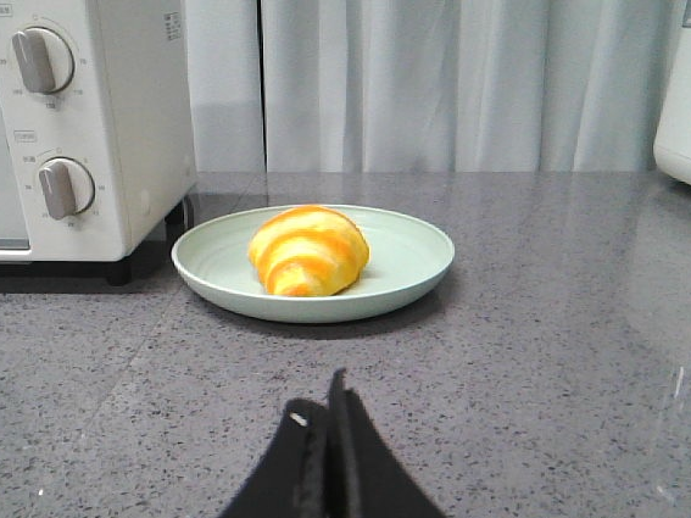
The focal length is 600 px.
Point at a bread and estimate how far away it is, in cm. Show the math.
Pixel: (307, 250)
Edges: (248, 251), (369, 251)
Size in pixels = 369 - 248 = 121 px
Physical size ≈ 8.4 cm
Distance from the camera = focal length · physical size / size in pixels = 600 · 8.4 / 121 = 41.7 cm
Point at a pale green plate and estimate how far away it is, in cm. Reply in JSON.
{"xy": [414, 250], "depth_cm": 45.9}
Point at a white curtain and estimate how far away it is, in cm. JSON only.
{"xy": [440, 87], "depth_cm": 71.5}
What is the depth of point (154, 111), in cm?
44.9
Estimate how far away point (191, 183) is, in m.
0.559
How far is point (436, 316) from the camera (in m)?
0.379
